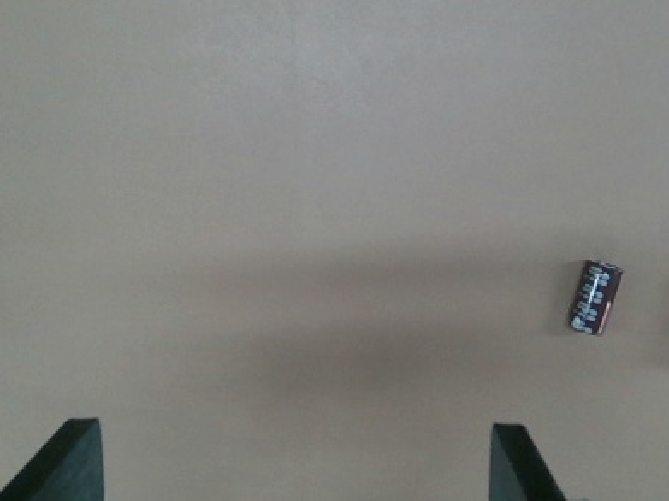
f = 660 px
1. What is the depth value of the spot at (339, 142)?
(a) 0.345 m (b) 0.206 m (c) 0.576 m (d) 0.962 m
c
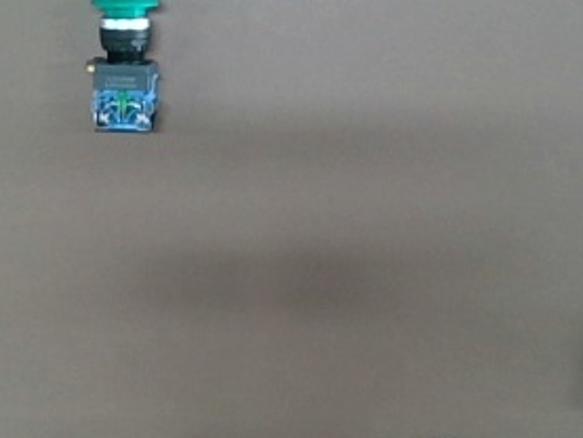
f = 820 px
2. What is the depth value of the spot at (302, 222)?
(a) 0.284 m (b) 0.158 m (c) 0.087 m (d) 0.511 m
d
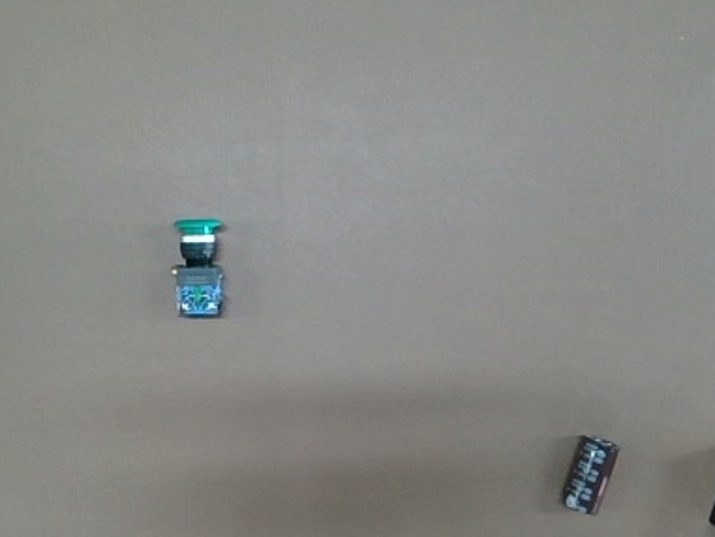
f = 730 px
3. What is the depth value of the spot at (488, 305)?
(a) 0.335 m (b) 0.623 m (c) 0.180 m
b
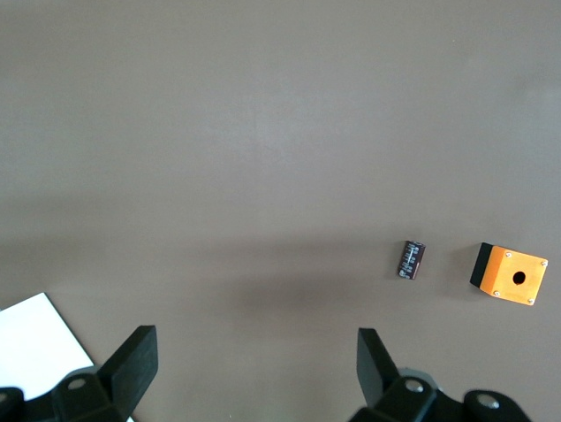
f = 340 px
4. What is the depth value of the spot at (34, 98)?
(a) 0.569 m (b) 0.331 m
a
